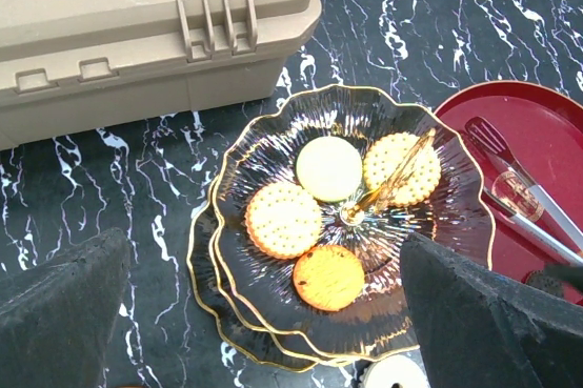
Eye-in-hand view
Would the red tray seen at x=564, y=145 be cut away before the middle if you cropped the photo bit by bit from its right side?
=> Yes.
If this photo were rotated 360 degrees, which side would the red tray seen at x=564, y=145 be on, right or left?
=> Right.
